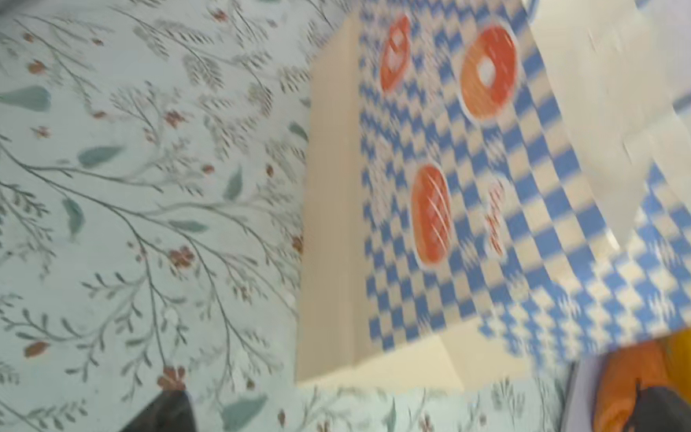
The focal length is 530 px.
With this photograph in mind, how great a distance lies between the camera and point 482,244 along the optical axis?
0.833 feet

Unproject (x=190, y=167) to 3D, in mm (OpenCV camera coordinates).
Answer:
(-117, -39, 431)

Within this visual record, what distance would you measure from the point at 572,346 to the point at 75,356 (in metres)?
0.303

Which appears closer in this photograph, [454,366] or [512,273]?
[512,273]

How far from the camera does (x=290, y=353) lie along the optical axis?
16.48 inches

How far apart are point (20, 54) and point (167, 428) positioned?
396mm

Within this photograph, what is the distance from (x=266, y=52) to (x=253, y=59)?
0.016 metres

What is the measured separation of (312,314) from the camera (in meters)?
0.414

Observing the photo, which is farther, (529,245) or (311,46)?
(311,46)

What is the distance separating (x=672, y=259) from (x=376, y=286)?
168 millimetres

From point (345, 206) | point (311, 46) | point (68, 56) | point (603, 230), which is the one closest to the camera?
point (603, 230)

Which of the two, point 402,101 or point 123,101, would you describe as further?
point 123,101

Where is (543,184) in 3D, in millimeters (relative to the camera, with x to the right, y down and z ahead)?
(85, -13, 220)

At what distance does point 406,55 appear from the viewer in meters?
0.337

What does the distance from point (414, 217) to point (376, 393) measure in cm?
18.2

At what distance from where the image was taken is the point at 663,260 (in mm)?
262

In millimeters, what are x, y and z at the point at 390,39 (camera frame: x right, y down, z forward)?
(32, -119, 365)

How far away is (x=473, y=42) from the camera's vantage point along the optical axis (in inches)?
10.61

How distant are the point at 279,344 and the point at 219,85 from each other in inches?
8.11

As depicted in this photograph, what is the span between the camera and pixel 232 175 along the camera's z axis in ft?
1.455

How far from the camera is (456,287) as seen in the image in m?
0.271

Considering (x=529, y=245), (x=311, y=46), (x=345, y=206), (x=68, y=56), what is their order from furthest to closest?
(x=311, y=46) → (x=68, y=56) → (x=345, y=206) → (x=529, y=245)

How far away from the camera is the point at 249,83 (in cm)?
47.9
